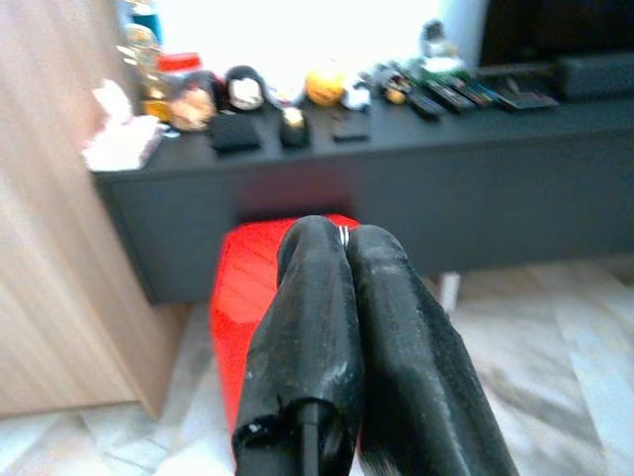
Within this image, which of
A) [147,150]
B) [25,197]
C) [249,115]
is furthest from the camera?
[249,115]

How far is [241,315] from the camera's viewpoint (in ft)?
2.014

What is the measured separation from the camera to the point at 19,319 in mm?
746

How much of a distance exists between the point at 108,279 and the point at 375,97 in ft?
2.470

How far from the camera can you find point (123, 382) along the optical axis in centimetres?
86.5

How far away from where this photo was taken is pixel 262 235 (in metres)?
0.788

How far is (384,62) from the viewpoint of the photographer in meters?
1.087

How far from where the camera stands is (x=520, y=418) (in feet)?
2.959

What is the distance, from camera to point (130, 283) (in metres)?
0.888

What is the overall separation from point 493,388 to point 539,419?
110mm

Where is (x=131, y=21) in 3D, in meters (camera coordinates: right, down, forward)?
(-0.442, -0.513, 0.960)

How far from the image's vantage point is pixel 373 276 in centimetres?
7.0

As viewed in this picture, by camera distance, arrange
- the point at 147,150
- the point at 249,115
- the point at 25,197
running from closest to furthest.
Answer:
the point at 25,197 → the point at 147,150 → the point at 249,115

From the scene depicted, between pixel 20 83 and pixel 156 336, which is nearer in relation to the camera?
pixel 20 83

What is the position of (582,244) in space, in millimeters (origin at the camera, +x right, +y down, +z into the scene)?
(636, 23, 943)

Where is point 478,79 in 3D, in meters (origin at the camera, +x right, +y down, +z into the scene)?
(0.425, -0.401, 1.031)

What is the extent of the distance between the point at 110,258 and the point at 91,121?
0.923ft

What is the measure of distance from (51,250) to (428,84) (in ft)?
3.072

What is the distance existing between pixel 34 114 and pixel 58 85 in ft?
0.340

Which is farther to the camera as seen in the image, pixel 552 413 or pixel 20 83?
pixel 552 413

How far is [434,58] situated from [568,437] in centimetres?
95.0

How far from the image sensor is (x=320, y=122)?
0.912 metres
